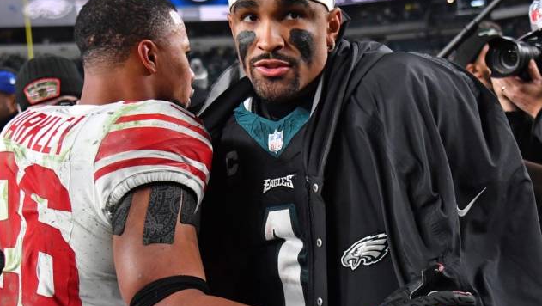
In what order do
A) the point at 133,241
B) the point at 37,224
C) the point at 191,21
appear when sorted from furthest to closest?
the point at 191,21 > the point at 37,224 > the point at 133,241

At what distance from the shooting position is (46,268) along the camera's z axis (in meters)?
1.61

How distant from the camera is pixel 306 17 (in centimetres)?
165

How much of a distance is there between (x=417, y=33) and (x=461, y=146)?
959 inches

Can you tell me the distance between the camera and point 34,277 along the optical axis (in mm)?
1651

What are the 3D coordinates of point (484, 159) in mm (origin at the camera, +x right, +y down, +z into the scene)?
(440, 13, 1503)

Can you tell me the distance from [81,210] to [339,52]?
2.25ft

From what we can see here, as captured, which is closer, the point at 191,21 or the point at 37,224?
the point at 37,224

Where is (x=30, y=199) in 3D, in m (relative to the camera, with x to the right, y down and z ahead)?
(-0.56, 0.11, 1.65)

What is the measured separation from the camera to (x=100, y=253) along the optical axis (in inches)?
60.9

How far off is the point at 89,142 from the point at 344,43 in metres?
0.64

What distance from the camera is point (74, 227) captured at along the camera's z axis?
1.55 metres

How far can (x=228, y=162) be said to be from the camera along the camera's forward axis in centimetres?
175

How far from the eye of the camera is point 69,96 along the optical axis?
3072 mm

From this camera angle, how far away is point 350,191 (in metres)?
1.54

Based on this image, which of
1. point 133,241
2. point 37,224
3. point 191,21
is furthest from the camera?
point 191,21

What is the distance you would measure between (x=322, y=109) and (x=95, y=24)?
638 millimetres

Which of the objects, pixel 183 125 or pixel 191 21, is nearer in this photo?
pixel 183 125

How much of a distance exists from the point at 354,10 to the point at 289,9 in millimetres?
25996

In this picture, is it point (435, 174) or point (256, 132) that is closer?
point (435, 174)

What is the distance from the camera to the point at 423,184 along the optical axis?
1.40 meters

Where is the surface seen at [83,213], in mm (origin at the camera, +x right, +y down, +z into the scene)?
(-401, 130, 1528)

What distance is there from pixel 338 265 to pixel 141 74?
680 mm
